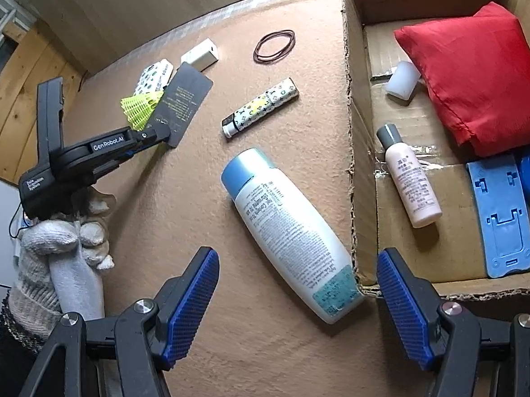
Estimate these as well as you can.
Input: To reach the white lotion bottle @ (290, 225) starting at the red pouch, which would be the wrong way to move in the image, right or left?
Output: Right
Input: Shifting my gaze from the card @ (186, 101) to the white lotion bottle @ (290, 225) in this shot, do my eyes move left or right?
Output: Right
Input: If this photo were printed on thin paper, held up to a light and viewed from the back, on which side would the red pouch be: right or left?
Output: Left
